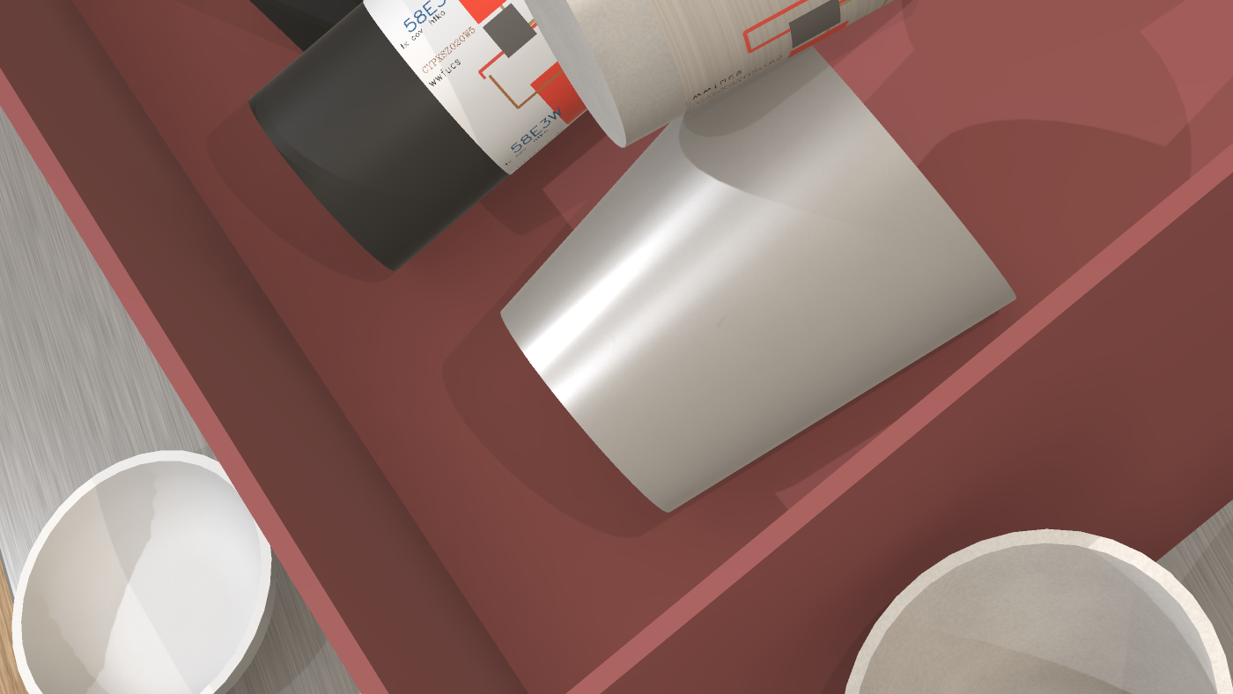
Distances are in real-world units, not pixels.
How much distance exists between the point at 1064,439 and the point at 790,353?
76mm

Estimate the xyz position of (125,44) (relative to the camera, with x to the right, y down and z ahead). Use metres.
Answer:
(-0.147, -0.090, 0.845)

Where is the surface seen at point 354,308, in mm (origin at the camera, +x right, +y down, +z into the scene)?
(-71, -10, 770)

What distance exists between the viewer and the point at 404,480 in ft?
2.431

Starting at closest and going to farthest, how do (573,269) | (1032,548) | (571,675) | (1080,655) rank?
(1032,548) < (1080,655) < (573,269) < (571,675)

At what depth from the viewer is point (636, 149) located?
0.752 meters

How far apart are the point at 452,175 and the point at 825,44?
4.09 inches

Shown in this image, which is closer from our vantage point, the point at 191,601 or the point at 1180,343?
the point at 1180,343

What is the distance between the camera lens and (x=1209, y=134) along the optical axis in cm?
68.4

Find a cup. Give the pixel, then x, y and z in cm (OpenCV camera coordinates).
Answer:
(749, 282), at (3.0, -1.4, 63.1)

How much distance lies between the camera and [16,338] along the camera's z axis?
2.692 ft

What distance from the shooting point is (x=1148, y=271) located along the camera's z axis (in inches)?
21.86

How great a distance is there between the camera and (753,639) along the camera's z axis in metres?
0.575

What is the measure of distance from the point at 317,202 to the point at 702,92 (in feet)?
0.689

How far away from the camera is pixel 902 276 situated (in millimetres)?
631

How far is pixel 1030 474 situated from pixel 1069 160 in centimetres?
13.3

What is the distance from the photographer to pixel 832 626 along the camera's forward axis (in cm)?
58.9

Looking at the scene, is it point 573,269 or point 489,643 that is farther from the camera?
point 489,643
